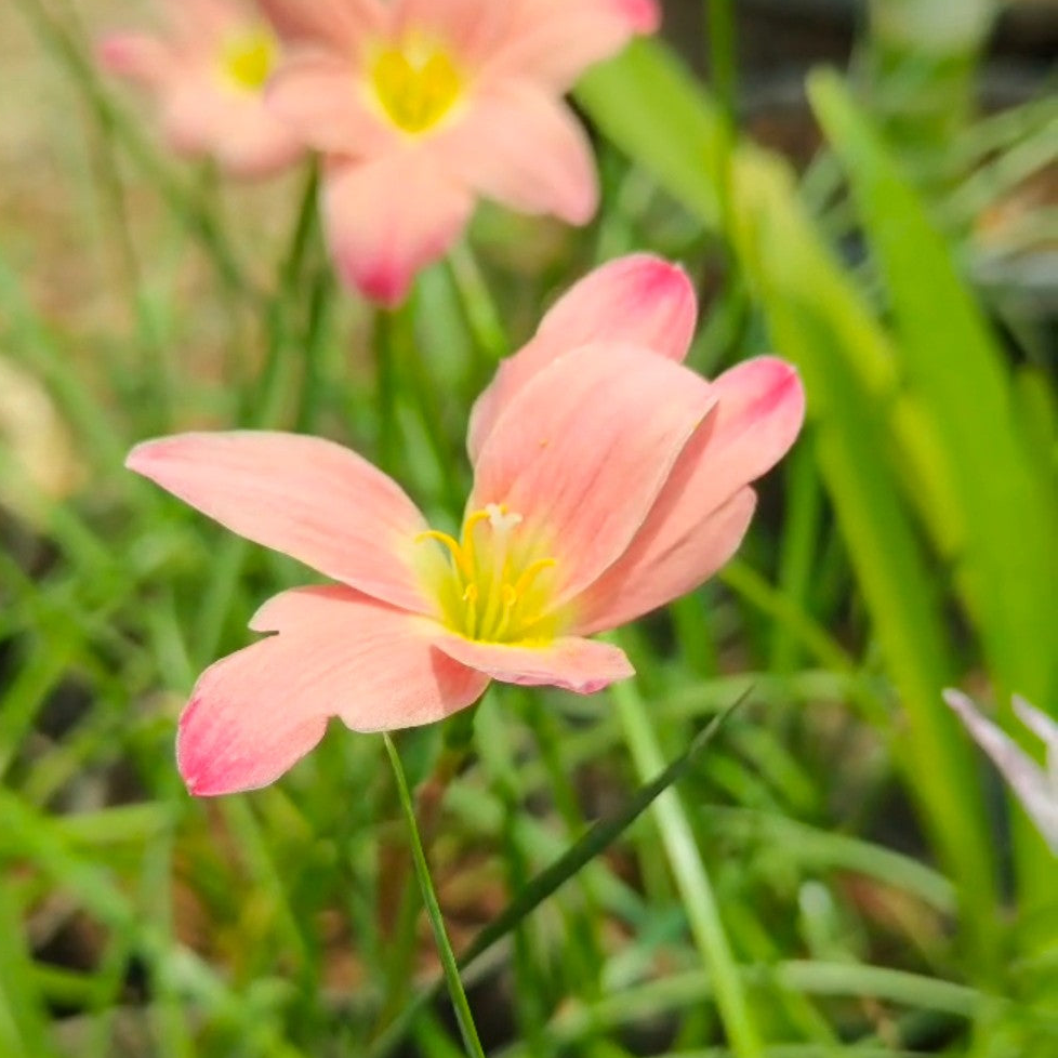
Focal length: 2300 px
[request] I need the actual distance from the pink flower at (525, 540) to the pink petal at (314, 688), not the on-screen one. [inches] No need to be exact. Don't use digits.
[reply] one inch
[request] Estimate depth: the pink flower at (525, 540). [inches] No need to be exact. Don't use digits.
[reply] nine inches
